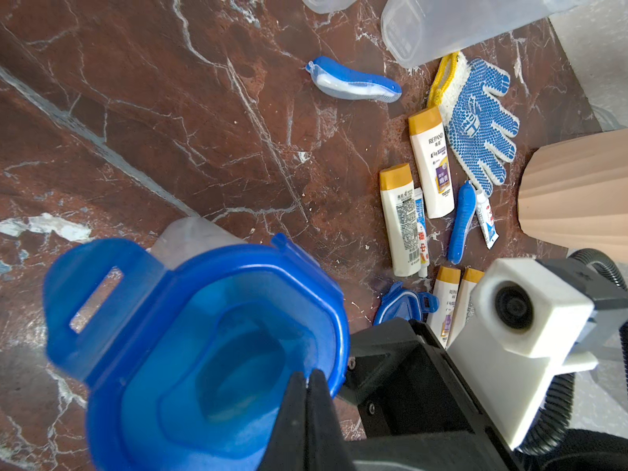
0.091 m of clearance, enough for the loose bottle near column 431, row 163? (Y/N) Y.
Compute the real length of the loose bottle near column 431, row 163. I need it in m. 0.119
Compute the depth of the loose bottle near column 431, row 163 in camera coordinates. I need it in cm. 30.1
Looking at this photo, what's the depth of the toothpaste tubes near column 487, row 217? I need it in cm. 39.4
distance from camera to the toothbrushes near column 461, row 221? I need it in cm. 36.9
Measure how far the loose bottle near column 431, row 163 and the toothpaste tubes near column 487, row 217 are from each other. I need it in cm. 16.6
